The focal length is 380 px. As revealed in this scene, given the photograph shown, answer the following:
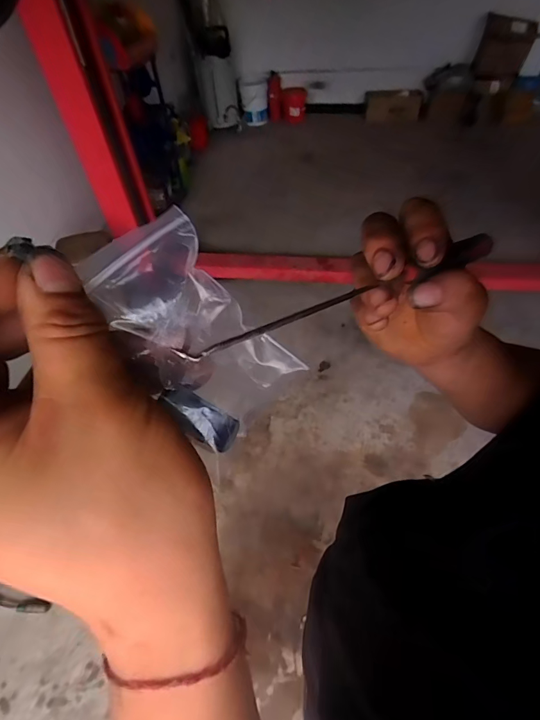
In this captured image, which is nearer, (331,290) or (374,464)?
(374,464)

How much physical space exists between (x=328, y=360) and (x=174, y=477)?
6.070 feet

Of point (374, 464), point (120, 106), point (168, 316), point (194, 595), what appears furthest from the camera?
point (120, 106)

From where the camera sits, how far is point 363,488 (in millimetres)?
1511

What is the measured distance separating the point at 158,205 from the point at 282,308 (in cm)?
120.0

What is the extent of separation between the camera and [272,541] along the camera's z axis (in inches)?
54.41

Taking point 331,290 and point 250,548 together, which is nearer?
point 250,548

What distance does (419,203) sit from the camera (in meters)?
0.227

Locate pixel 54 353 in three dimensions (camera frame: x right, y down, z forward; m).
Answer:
(-0.067, -0.002, 0.118)

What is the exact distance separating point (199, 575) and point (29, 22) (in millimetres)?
2180

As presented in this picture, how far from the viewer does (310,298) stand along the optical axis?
238.0 cm

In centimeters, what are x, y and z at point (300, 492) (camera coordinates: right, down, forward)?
(11.9, 51.6, 147.0)

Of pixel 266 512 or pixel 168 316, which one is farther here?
pixel 266 512

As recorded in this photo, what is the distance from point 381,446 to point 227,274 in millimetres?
1358

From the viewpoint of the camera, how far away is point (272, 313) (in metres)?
2.319

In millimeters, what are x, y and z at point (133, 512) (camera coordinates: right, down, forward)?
(-40, 44, 110)

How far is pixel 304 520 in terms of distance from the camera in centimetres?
142.5

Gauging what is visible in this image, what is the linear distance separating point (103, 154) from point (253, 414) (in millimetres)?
1628

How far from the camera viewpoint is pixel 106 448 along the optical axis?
0.365ft

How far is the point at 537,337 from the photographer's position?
2.224 m

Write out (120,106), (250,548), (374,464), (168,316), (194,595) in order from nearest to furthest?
(194,595)
(168,316)
(250,548)
(374,464)
(120,106)

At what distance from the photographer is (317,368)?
195.0cm

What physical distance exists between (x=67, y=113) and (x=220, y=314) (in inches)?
89.94
